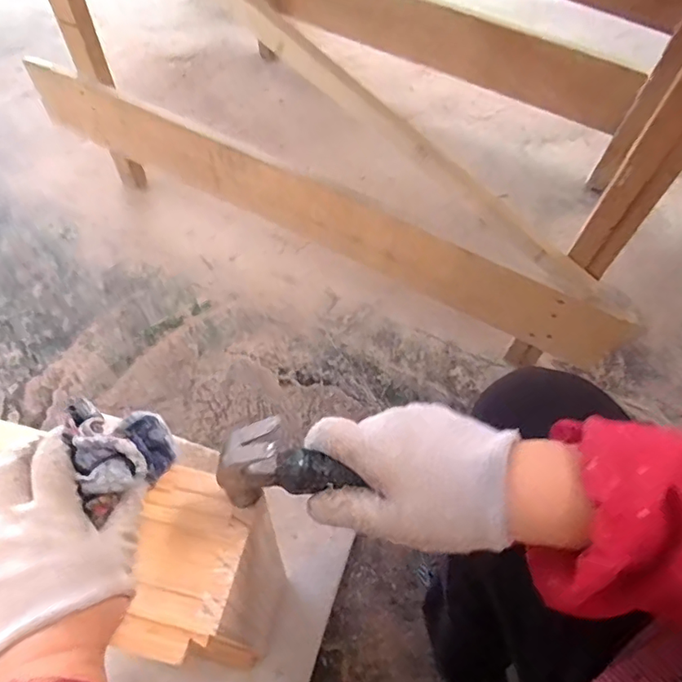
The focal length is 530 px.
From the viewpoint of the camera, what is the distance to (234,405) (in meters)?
0.924

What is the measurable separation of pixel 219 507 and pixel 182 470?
0.132ft

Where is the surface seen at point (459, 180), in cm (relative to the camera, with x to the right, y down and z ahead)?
(15.4, -20.8, 68.9)

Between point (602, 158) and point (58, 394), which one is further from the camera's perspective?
point (602, 158)

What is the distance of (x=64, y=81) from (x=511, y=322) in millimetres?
914

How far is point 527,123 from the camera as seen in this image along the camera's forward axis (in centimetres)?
137.6

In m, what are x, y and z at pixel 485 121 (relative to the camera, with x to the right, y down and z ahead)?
(0.385, -0.582, 1.412)

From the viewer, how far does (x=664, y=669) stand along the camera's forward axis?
0.338 meters

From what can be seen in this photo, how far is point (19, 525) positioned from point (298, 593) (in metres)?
0.533

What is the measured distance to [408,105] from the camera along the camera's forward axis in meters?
1.432

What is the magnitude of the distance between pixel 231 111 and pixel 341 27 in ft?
1.203

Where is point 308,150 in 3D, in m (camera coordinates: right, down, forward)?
(-0.076, -0.450, 1.254)

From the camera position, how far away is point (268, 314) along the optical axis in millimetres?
1010

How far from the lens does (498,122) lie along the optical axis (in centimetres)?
140.7

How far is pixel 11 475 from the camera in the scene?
333 millimetres

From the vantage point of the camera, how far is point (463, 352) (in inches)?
38.95

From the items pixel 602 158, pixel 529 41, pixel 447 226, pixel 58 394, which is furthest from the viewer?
pixel 602 158

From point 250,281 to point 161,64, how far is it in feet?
2.588

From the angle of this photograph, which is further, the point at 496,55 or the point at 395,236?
the point at 496,55

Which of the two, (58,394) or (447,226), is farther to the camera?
(58,394)

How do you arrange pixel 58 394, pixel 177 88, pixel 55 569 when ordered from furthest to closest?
pixel 177 88
pixel 58 394
pixel 55 569

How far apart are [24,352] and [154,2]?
127.0 centimetres

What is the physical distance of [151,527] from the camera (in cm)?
36.3
